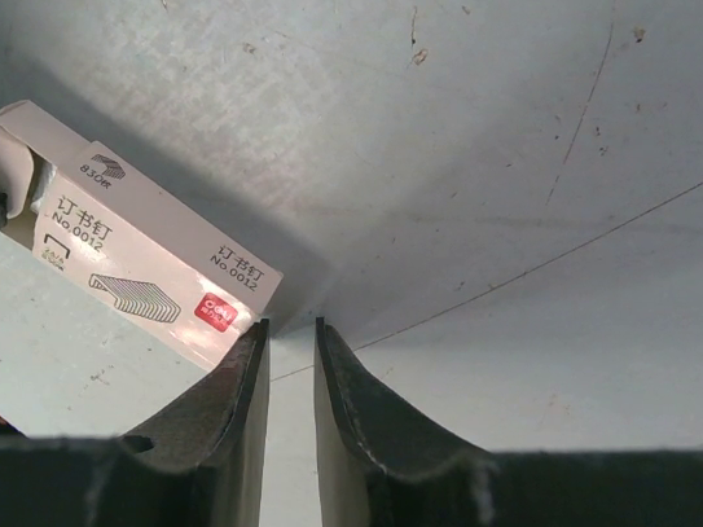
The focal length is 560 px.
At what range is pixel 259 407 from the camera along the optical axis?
0.351ft

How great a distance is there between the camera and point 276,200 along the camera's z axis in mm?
129

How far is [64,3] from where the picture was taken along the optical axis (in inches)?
4.32

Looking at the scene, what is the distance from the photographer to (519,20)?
10.3 centimetres

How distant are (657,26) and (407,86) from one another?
0.141 feet

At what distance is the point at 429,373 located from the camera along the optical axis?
15.3 centimetres

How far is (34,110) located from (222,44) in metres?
0.045

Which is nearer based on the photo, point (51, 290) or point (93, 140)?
point (93, 140)

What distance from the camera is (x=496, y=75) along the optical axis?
0.355 feet

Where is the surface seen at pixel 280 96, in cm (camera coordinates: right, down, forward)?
(-1.5, -3.5, 11.5)

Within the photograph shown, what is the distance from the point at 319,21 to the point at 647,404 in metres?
0.122

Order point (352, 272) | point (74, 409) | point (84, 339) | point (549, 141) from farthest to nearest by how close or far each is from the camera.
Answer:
point (74, 409) > point (84, 339) > point (352, 272) > point (549, 141)

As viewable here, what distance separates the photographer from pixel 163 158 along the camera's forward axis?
0.127 m

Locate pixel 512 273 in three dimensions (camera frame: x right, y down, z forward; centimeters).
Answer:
(3.6, 0.2, 13.2)

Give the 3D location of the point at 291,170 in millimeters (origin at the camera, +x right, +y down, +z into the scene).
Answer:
(-14, -21, 124)

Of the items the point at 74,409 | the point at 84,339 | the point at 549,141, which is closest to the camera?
the point at 549,141

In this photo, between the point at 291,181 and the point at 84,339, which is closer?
the point at 291,181

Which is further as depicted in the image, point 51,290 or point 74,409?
point 74,409

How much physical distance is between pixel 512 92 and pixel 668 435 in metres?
0.103

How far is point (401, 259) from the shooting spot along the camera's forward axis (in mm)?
134

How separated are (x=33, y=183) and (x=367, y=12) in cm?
8.0

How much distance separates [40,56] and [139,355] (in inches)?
3.49

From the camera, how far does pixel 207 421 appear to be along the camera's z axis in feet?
0.261
